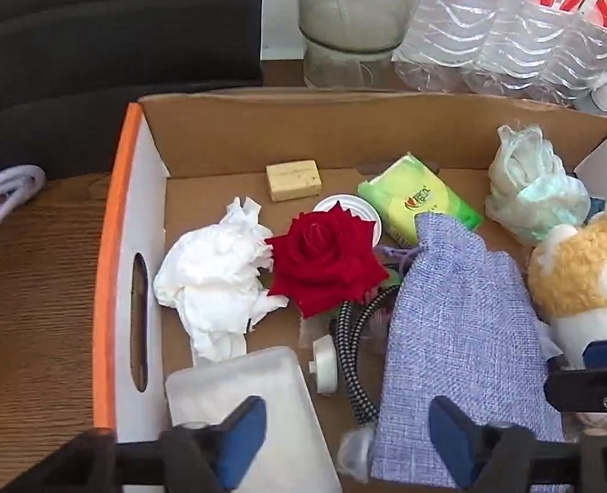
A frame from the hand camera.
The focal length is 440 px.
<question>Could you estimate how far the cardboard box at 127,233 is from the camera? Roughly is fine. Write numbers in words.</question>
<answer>Twenty centimetres</answer>
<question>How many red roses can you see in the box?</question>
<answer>There is one red rose.</answer>
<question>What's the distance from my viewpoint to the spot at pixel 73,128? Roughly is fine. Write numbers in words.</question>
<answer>Twenty-six centimetres</answer>
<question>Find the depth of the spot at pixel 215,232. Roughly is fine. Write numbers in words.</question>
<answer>Twenty-three centimetres</answer>
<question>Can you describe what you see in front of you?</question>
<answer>I see an open cardboard box on a wooden surface, filled with assorted items. Inside are a red rose, crumpled white tissue, a small tan block, a green packet, a cloth drawstring pouch, a coiled cable, a pale container and part of a plush toy. Clear plastic items stand behind the box, and my gripper is at the bottom of the view.</answer>
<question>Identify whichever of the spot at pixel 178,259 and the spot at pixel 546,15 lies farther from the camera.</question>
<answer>The spot at pixel 546,15</answer>
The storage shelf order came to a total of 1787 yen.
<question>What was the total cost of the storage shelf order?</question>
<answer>The storage shelf order cost 1787 yen.</answer>
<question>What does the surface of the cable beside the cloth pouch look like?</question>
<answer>It has a braided-looking black and light speckled pattern.</answer>
